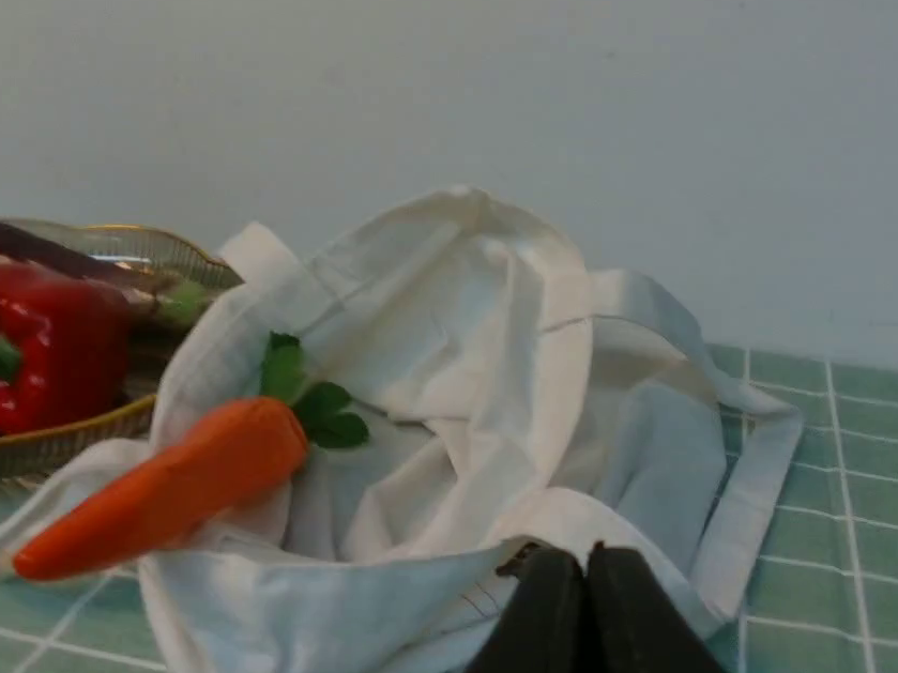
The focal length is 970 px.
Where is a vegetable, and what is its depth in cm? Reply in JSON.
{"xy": [21, 366], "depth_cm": 39.8}
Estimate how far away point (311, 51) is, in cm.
54.3
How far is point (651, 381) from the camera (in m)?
0.447
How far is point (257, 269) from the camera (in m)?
0.421
